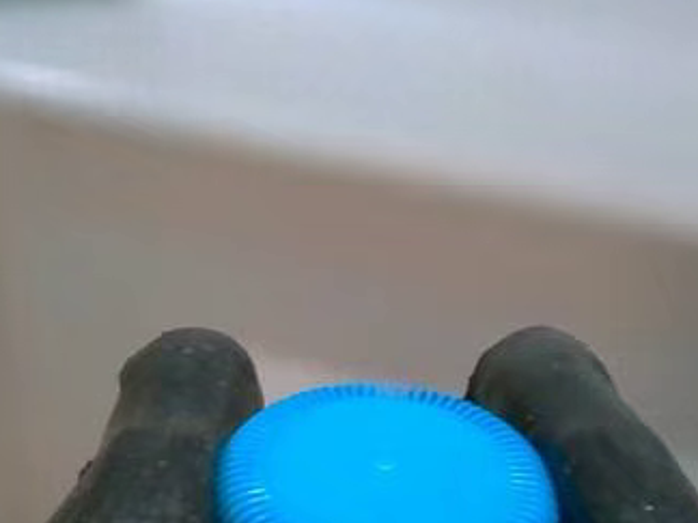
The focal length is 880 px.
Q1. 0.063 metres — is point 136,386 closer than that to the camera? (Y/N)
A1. N.

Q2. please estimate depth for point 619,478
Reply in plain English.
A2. Approximately 0.069 metres.

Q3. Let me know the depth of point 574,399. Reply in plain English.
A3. I'd say 0.081 metres.

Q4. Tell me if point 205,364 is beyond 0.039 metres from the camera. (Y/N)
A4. Y.

